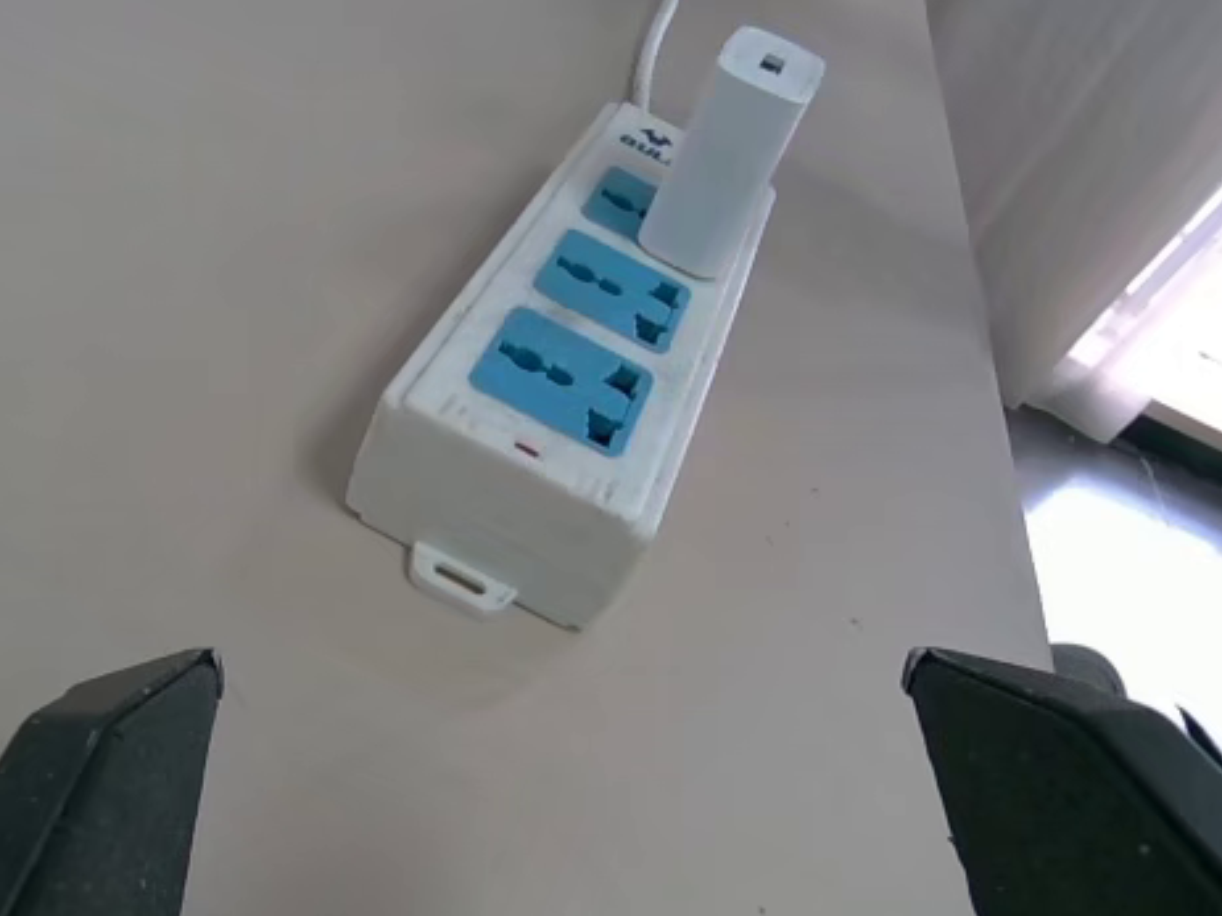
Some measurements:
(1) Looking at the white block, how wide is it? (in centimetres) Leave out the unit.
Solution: 2.1
